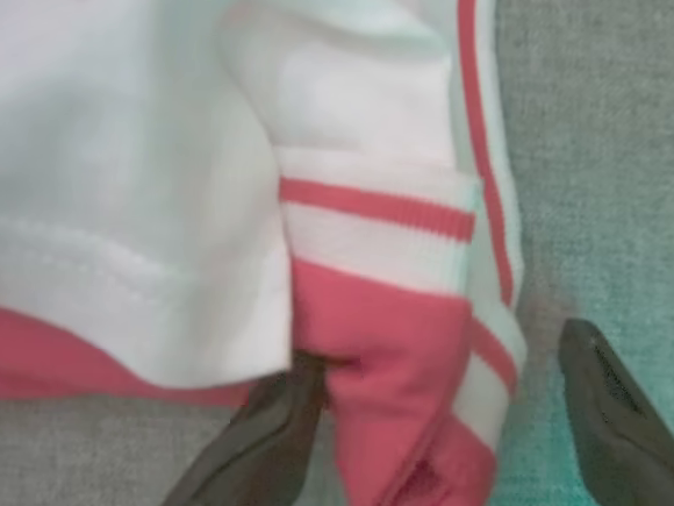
The spot at pixel (287,497) appears at a camera distance of eighty-two millimetres.
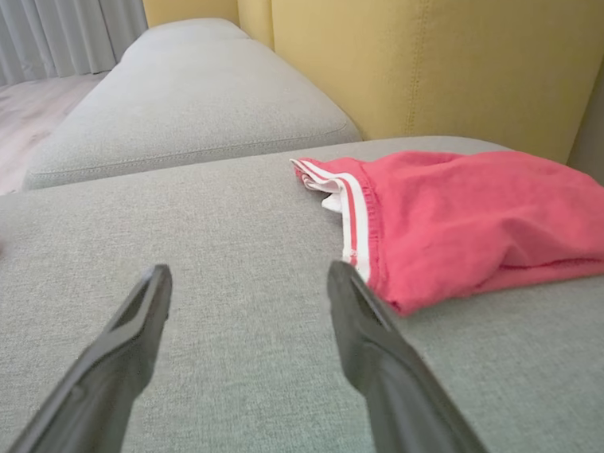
The spot at pixel (430,283) appears at a camera distance of two hundred nineteen millimetres.
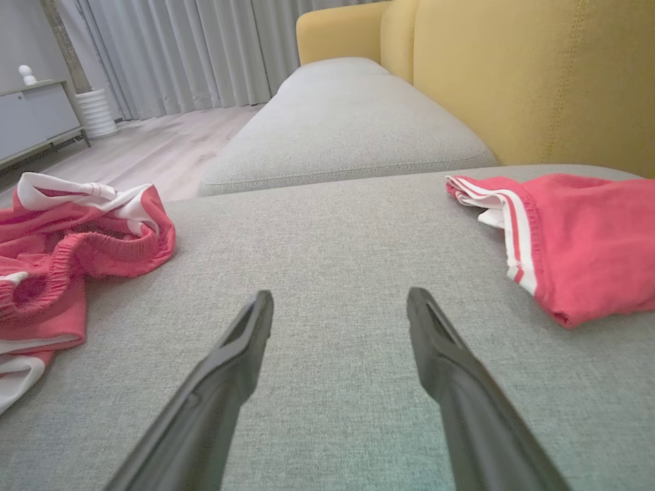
The spot at pixel (10,114) appears at a camera distance of two thousand one hundred forty-nine millimetres.
